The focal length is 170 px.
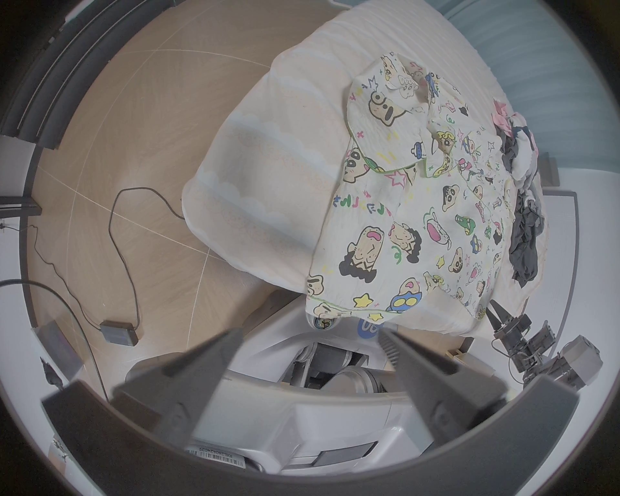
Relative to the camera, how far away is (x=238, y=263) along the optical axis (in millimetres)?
191

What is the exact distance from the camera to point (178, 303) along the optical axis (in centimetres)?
52.8

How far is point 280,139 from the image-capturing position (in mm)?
153

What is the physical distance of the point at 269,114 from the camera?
0.487ft

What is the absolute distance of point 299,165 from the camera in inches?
6.28

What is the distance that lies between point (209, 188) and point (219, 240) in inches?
2.30

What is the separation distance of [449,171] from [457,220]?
8.4 centimetres

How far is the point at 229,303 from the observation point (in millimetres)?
582

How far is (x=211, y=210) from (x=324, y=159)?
131 mm

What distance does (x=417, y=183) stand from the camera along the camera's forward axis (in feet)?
0.634

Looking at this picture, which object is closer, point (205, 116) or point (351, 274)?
point (351, 274)

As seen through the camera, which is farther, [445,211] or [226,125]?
[445,211]

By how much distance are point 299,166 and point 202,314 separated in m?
0.667

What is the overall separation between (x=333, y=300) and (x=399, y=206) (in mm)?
139

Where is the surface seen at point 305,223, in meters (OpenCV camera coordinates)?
(-0.005, -0.024, 0.167)

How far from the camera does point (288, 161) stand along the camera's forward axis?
15.7cm

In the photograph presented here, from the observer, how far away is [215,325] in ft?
1.891

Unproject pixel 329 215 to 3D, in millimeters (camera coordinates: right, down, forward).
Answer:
(20, -34, 170)

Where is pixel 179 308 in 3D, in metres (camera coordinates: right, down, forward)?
(-0.512, 0.239, 0.531)

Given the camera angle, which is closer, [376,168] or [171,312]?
[376,168]

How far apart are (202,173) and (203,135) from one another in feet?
1.747

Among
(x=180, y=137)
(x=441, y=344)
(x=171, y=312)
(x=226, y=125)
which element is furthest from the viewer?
(x=441, y=344)

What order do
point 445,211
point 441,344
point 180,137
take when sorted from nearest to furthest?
point 445,211
point 180,137
point 441,344
